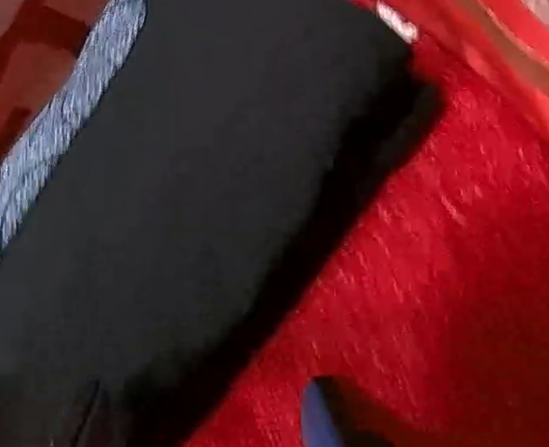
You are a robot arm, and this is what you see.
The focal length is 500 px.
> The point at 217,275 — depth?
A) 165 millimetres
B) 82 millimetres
A)
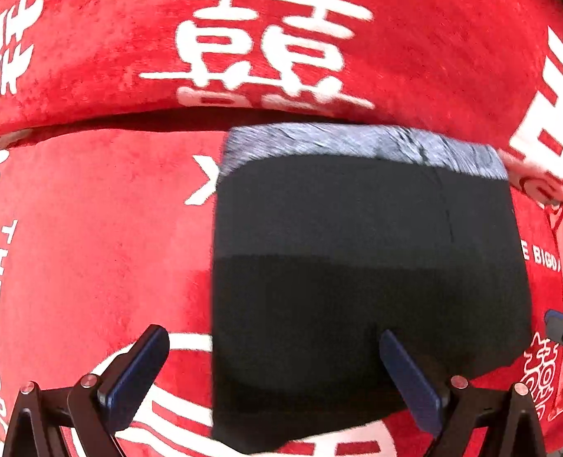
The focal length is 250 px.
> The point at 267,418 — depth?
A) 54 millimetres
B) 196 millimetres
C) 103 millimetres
C)
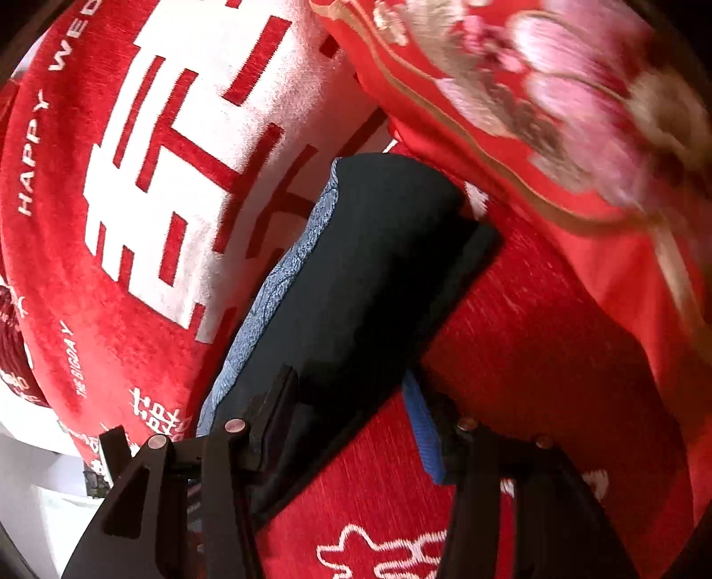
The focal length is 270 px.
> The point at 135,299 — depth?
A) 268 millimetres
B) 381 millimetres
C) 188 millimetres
A)
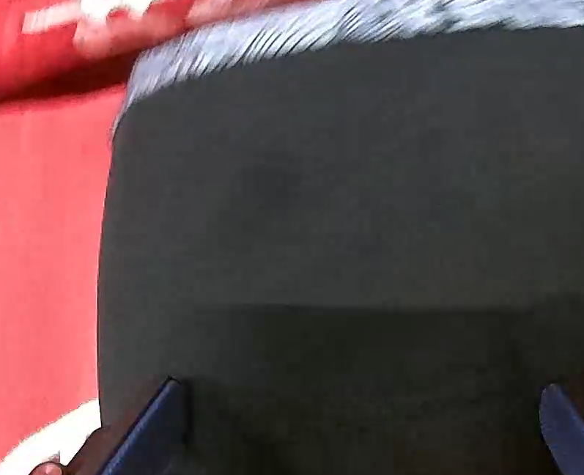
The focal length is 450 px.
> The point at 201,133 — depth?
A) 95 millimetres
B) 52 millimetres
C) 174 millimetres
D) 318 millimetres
C)
